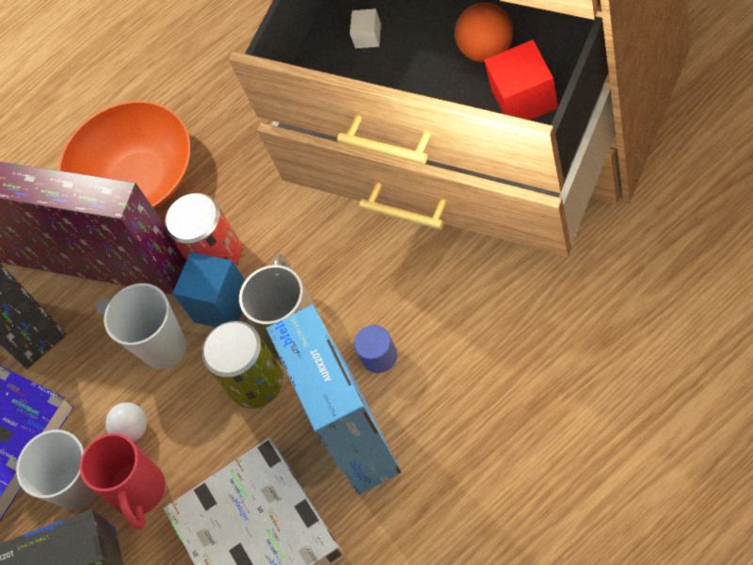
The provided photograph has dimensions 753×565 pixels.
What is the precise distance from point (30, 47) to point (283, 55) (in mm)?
649

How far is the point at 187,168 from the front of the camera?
1963 mm

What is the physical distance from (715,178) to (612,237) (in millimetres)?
153

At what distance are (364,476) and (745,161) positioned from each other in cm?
63.2

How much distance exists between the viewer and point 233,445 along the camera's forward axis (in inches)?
68.92

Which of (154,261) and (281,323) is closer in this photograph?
(281,323)

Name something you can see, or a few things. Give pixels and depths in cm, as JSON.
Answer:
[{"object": "block", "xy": [365, 28], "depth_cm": 163.1}, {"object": "can", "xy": [243, 364], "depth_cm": 167.4}]

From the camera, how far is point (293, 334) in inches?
61.42

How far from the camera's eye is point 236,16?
2.071 meters

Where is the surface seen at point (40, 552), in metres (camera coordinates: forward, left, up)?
(1.655, 0.398, -0.319)

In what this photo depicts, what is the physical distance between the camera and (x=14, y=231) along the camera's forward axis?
1.829m

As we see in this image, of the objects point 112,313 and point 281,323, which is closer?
point 281,323

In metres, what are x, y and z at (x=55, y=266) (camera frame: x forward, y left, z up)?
(1.903, 0.438, 0.022)

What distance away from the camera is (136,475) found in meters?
1.664

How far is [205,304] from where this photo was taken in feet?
5.795

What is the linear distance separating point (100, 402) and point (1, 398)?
0.128 metres

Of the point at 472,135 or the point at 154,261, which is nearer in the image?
the point at 472,135

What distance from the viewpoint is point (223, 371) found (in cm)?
167.6
